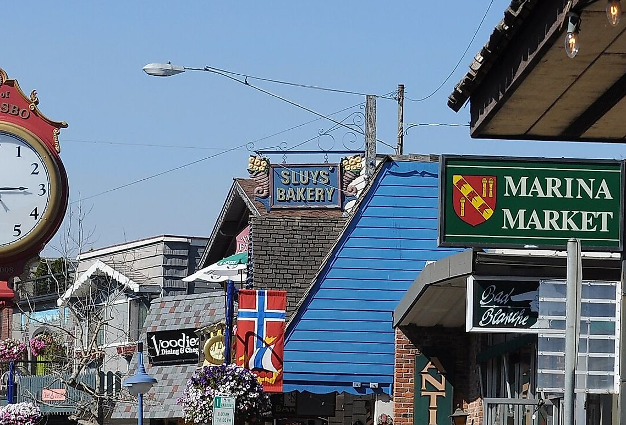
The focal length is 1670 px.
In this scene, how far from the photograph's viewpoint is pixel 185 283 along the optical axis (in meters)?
54.4

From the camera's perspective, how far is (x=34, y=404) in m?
52.6

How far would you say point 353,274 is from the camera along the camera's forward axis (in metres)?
31.5

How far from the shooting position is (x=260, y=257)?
124ft

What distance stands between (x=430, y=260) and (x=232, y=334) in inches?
153

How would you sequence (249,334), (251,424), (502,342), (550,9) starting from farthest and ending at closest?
(251,424)
(249,334)
(502,342)
(550,9)

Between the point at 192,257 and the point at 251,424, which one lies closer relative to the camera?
the point at 251,424

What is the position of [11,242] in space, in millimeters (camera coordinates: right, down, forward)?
(-2530, 251, 14129)

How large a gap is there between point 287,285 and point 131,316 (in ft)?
57.8

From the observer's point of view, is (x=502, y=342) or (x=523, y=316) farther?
(x=502, y=342)

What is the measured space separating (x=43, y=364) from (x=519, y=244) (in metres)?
47.1

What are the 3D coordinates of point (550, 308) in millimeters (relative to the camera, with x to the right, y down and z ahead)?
(1456, 591, 10182)

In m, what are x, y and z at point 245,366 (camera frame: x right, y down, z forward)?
(-1.23, 2.82, 30.55)

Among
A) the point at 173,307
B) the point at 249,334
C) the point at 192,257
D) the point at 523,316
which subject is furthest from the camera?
the point at 192,257

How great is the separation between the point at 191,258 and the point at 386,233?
25510 mm

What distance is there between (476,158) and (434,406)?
1662cm

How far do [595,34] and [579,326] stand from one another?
4022mm

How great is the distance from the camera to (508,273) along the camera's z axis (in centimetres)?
2185

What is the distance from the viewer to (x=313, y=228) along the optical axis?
38565 millimetres

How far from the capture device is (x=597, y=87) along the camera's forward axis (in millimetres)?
8499

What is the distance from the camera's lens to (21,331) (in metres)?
56.8

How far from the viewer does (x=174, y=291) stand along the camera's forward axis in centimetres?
5563

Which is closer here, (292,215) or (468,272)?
(468,272)
